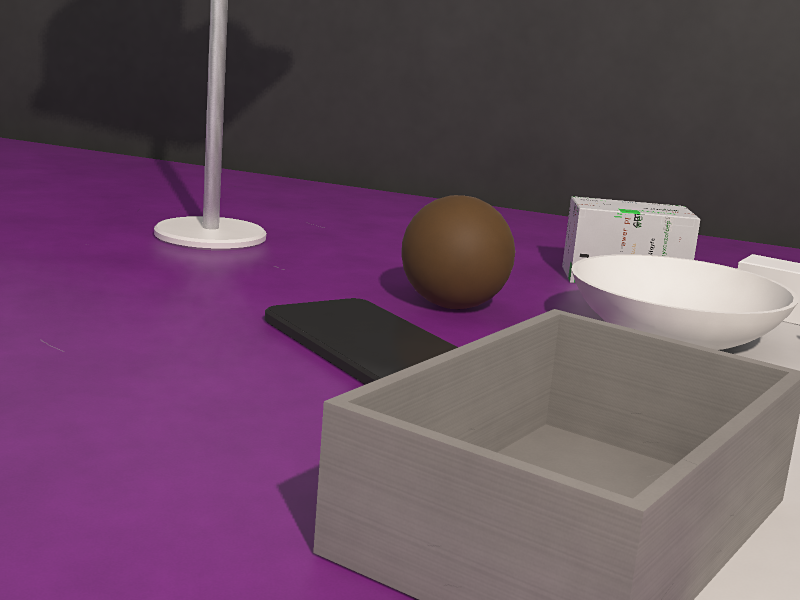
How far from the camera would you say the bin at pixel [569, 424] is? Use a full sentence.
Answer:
The depth of the bin at pixel [569, 424] is 50.8 cm.
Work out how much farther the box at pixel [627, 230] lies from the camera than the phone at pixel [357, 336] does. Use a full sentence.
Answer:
The additional distance from the camera to the box at pixel [627, 230], beyond the phone at pixel [357, 336], is 18.0 cm.
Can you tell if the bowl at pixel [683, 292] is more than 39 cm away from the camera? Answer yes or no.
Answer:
yes
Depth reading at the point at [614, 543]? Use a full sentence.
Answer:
The estimated depth of the point at [614, 543] from the camera is 31.7 cm.
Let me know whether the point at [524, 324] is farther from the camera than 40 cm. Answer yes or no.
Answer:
yes
